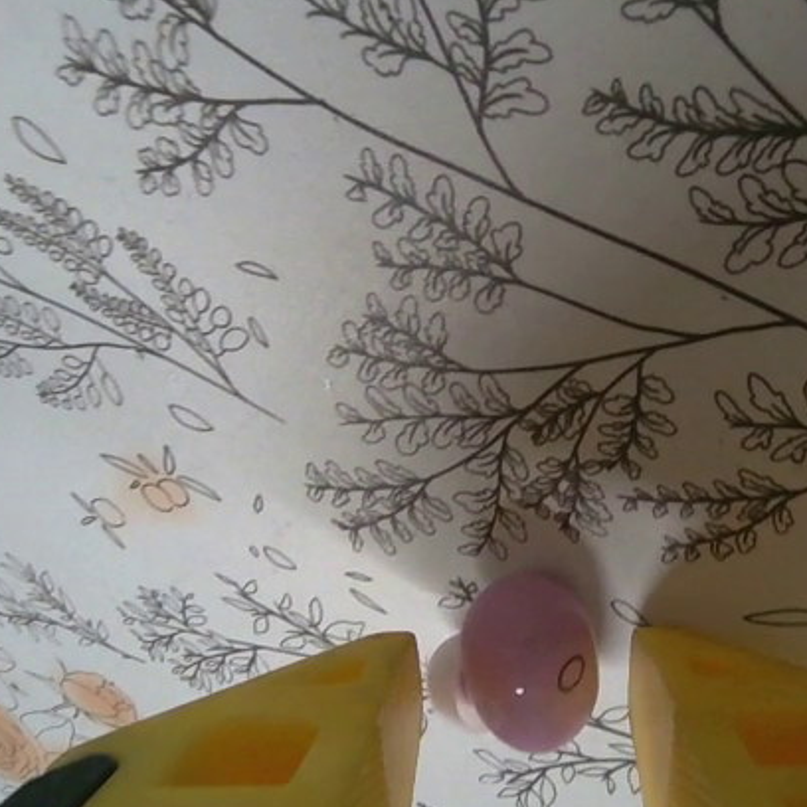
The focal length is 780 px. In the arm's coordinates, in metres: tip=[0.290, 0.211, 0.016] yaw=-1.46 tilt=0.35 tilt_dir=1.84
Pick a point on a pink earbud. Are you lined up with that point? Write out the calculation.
Pink earbud: pixel (529, 687)
Spot straight below the gripper: (525, 665)
Gap right in the image: about 0.003 m
Gap up in the image: about 0.006 m, ignoring height (the point only appears below the landing spot because of the viewpoint)
Image right, in the arm's axes = (cos(yaw), sin(yaw)) = (cos(-1.46), sin(-1.46)) = (0.111, -0.994)
Image up, in the arm's axes = (-sin(yaw), cos(yaw)) = (0.994, 0.111)
Move = gap right * image right + gap up * image up = 0.003 * (0.111, -0.994) + 0.006 * (0.994, 0.111) = (0.006, -0.002) m
Target = tip + move = (0.290, 0.211) + (0.006, -0.002) = (0.296, 0.209) m
Length of the move = sqrt(0.006^2 + (-0.002)^2) = 0.006 m
Lined up (within 0.02 m)? 0.006 < 0.02, so yes
